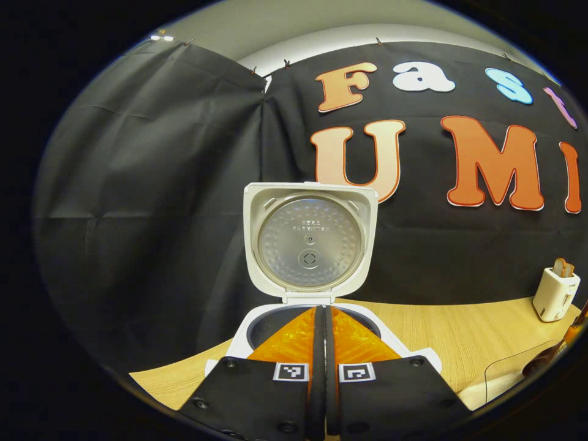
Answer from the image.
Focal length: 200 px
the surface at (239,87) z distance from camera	33.6 in
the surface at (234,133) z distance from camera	31.5 in
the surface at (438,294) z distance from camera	17.8 in
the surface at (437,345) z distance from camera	11.1 in
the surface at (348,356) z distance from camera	3.1 in
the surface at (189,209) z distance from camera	25.0 in
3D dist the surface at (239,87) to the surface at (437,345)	59.1 in
